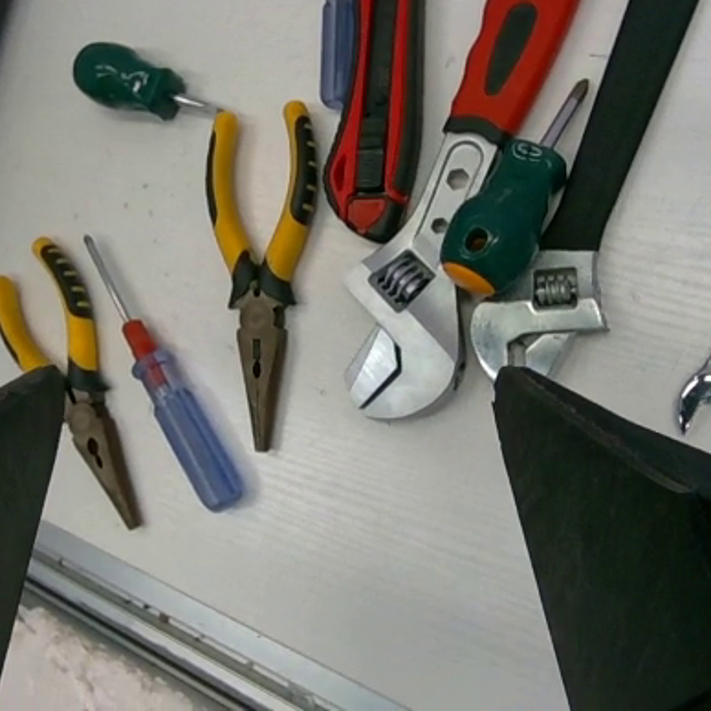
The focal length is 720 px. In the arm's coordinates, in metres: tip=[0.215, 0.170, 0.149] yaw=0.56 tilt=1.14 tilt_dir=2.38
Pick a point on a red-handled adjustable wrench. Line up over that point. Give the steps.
Red-handled adjustable wrench: pixel (407, 367)
Spot straight below the gripper: (469, 416)
Gap right in the image ≈ -0.021 m
Gap up in the image ≈ 0.019 m
Image right, in the arm's axes = (cos(yaw), sin(yaw)) = (cos(0.56), sin(0.56)) = (0.847, 0.531)
Image up, in the arm's axes = (-sin(yaw), cos(yaw)) = (-0.531, 0.847)
Move = gap right · image right + gap up · image up = -0.021 · (0.847, 0.531) + 0.019 · (-0.531, 0.847) = (-0.028, 0.005) m
New position = tip + move = (0.215, 0.170) + (-0.028, 0.005) = (0.187, 0.175) m
Length of the move = √((-0.028)² + 0.005²) = 0.028 m
Lined up to begin with (within 0.02 m)? 0.028 ≥ 0.02, so no
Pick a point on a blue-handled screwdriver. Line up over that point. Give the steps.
Blue-handled screwdriver: pixel (211, 471)
Spot straight below the gripper: (469, 416)
Gap right in the image ≈ -0.115 m
Gap up in the image ≈ -0.022 m
Image right, in the arm's axes = (cos(yaw), sin(yaw)) = (cos(0.56), sin(0.56)) = (0.847, 0.531)
Image up, in the arm's axes = (-sin(yaw), cos(yaw)) = (-0.531, 0.847)
Move = gap right · image right + gap up · image up = -0.115 · (0.847, 0.531) + (-0.022) · (-0.531, 0.847) = (-0.086, -0.080) m
New position = tip + move = (0.215, 0.170) + (-0.086, -0.080) = (0.129, 0.090) m
Length of the move = √((-0.086)² + (-0.080)²) = 0.117 m
Lined up to begin with (within 0.02 m)? 0.117 ≥ 0.02, so no
